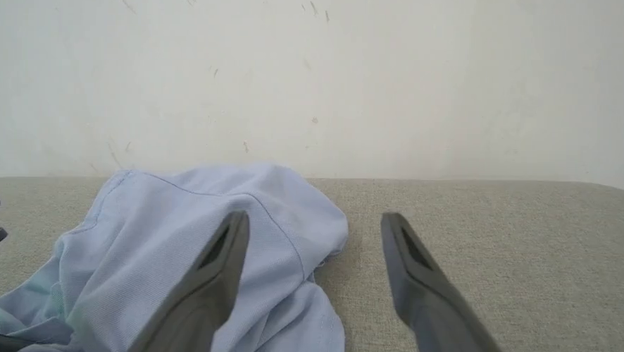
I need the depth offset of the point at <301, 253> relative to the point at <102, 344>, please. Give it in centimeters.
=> 5.4 cm behind.
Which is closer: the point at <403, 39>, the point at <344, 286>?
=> It looks like the point at <344, 286> is nearer.
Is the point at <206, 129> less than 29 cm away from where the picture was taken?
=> no
